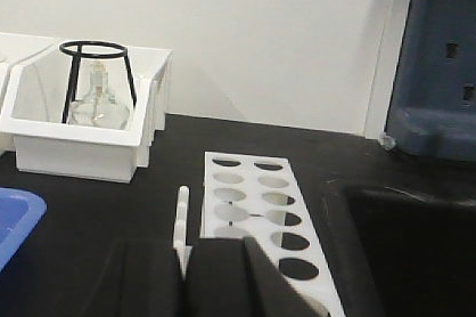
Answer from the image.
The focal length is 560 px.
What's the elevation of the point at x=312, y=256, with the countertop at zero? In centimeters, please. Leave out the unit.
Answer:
9.4
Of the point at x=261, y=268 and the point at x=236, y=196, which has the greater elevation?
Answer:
point at x=261, y=268
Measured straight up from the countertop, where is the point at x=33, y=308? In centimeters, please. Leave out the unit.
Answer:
0.0
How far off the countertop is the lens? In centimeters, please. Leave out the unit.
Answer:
26.4
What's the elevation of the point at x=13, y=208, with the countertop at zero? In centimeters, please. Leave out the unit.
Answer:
2.3
